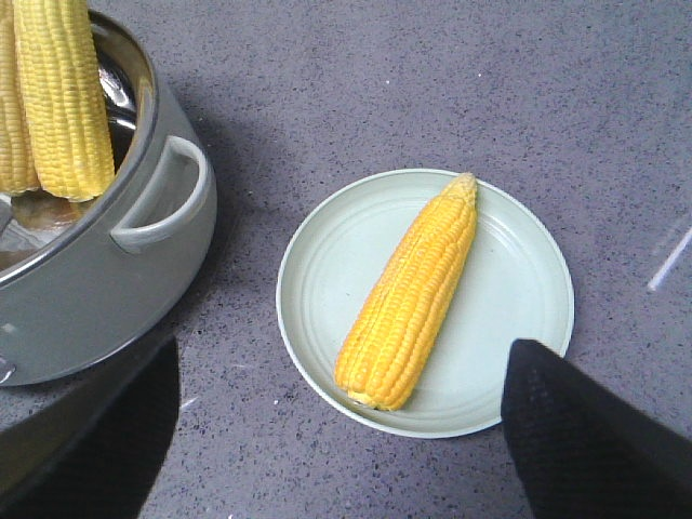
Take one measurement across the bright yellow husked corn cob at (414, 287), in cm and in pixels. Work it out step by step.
True size ≈ 4.6 cm
Opposite edges: (382, 273), (448, 303)
Size in pixels = sqrt((448 - 382)^2 + (303 - 273)^2) = 72 px
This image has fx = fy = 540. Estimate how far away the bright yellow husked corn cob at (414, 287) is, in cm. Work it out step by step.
Distance = focal length * true size / size in pixels = 540 * 4.6 / 72 = 34.5 cm
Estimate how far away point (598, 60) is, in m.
0.499
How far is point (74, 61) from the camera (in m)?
0.336
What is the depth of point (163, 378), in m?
0.110
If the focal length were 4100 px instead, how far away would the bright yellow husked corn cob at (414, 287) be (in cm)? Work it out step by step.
Distance = focal length * true size / size in pixels = 4100 * 4.6 / 72 = 261.9 cm
